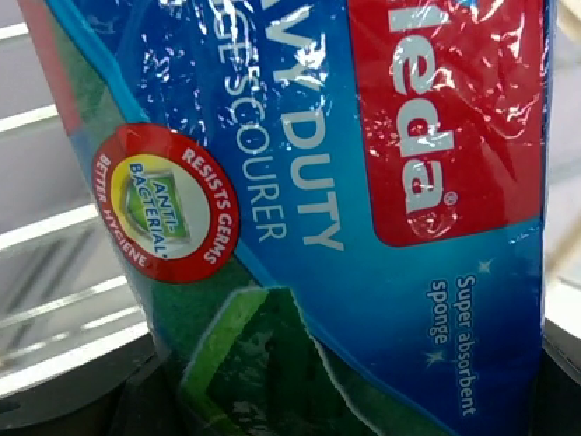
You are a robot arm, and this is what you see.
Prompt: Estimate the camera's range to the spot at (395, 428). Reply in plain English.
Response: Close to 3.9 inches.

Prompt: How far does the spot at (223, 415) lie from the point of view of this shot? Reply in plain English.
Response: About 4.0 inches.

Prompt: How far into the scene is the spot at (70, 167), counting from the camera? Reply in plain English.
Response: The spot at (70, 167) sits about 24.7 inches away.

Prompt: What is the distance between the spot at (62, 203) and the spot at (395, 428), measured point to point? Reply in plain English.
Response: approx 23.5 inches

